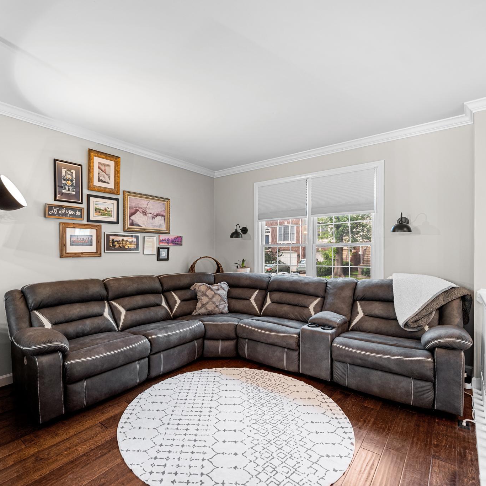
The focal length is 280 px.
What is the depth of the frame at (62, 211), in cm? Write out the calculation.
Edges: (44, 210), (84, 214)
Physical size ≈ 45.2 cm
Apparent size = √((84 - 44)² + (214 - 210)²) = 40 px
Depth = focal length × physical size / apparent size = 280 × 45.2 / 40 = 316.4 cm
